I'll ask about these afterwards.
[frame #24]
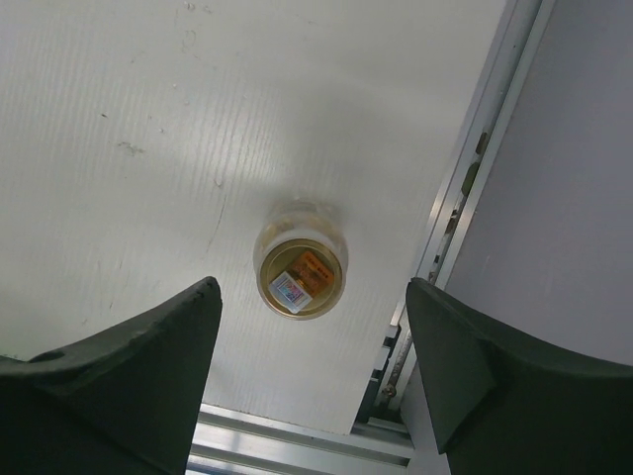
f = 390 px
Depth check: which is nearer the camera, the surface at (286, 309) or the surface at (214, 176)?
the surface at (286, 309)

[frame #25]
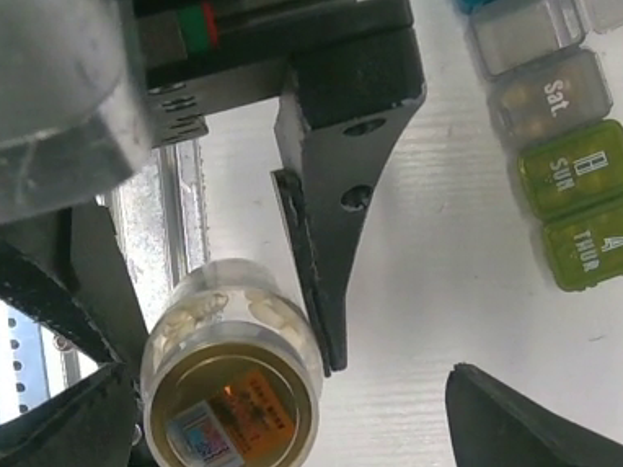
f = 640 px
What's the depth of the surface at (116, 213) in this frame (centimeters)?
29.9 cm

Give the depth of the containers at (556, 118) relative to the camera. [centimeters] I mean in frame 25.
24.4 cm

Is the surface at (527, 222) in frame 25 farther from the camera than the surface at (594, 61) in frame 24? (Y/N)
Y

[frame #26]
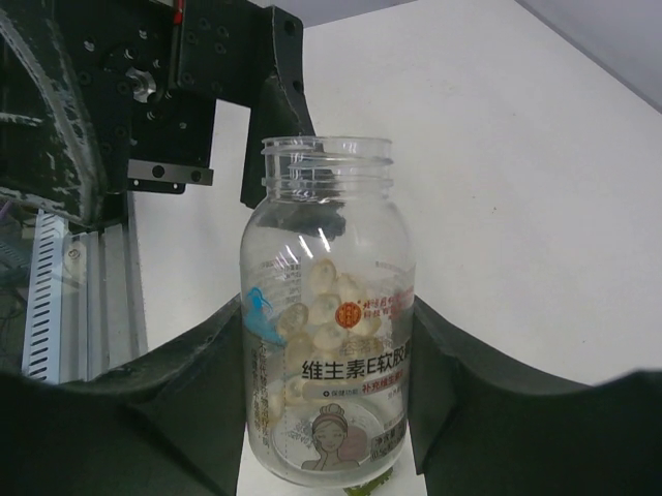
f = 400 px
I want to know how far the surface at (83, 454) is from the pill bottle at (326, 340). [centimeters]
5.7 cm

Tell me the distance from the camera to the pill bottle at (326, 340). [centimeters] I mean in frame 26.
9.8 cm

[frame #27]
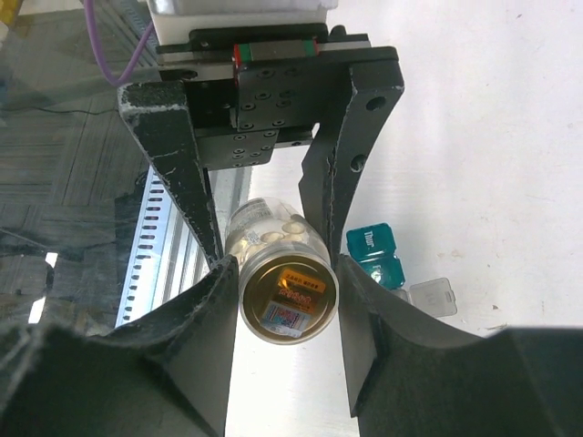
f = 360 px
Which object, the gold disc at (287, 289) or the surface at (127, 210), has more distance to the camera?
the surface at (127, 210)

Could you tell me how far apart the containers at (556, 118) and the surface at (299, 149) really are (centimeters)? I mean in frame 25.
16.1 cm

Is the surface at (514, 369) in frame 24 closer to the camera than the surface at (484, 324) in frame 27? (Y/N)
Y

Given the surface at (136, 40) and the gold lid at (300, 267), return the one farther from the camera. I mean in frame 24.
the surface at (136, 40)

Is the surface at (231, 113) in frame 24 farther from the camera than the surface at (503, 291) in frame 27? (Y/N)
N

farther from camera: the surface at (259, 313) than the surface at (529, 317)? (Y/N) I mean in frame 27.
N

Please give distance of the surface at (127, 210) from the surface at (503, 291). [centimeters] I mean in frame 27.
38.7 cm

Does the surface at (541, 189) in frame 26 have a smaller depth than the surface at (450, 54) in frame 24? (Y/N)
N

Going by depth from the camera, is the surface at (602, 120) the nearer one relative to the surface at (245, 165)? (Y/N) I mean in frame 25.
Y

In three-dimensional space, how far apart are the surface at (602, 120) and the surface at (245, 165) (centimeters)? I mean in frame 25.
14.5 cm

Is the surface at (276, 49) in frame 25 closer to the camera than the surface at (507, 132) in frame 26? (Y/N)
Y

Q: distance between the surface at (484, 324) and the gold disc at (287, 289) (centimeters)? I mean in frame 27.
23.5 cm

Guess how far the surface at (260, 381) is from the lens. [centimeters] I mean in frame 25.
14.1 cm

